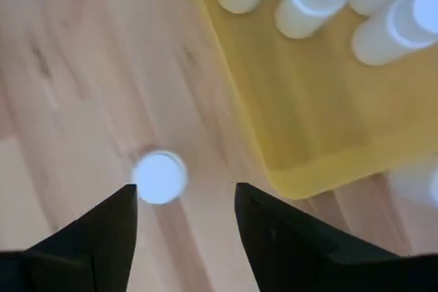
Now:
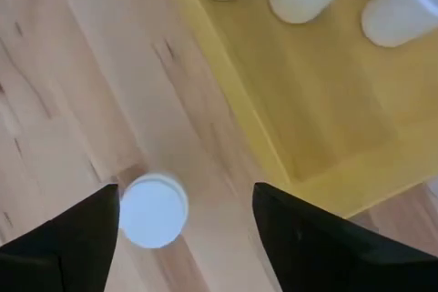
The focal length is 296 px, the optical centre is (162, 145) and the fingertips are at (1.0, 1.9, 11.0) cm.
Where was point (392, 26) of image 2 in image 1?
[372, 50]
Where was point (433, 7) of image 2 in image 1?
[401, 39]
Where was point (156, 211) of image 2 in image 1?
[161, 176]
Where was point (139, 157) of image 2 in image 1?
[153, 136]
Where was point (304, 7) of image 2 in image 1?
[300, 26]
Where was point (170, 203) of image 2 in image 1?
[173, 172]
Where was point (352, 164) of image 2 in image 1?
[330, 160]
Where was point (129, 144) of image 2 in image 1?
[146, 126]
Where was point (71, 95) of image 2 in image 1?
[102, 81]
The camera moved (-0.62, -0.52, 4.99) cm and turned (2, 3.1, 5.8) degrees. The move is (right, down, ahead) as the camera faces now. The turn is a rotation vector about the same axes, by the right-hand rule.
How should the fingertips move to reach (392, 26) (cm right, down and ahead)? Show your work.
In image 1: (372, 50)
Lens distortion: small
Without the rotation = (372, 50) rotated by (-2, -3.1, -5.8) degrees = (337, 45)
Disparity in x = 337 - 392 = -55 px
Pixels from centre = 337 - 162 = 175 px
Depth = (focal length * move right - pixels from centre * move ahead) / disparity = (296 * (-0.62) - 175 * 4.99) / (-55) = (-183.52 - 873.25) / (-55) = -1056.77 / (-55) = 19.2 cm
Right of the camera ≈ 15.1 cm
Down from the camera ≈ -7.9 cm
From the fingertips = (right, down, depth) - fingertips = (15.1, -7.9, 19.2) - (1.0, 1.9, 11.0) = (14.1, -9.8, 8.2) cm
If I closed now, would that point be between the fingertips? no
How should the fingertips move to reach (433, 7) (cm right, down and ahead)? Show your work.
In image 1: (401, 39)
Lens distortion: small
Without the rotation = (401, 39) rotated by (-2, -3.1, -5.8) degrees = (362, 33)
Disparity in x = 362 - 433 = -71 px
Pixels from centre = 362 - 162 = 200 px
Depth = (focal length * move right - pixels from centre * move ahead) / disparity = (296 * (-0.62) - 200 * 4.99) / (-71) = (-183.52 - 998) / (-71) = -1181.52 / (-71) = 16.6 cm
Right of the camera ≈ 15.4 cm
Down from the camera ≈ -7.8 cm
From the fingertips = (right, down, depth) - fingertips = (15.4, -7.8, 16.6) - (1.0, 1.9, 11.0) = (14.4, -9.7, 5.6) cm
If I closed now, would that point be between the fingertips? no
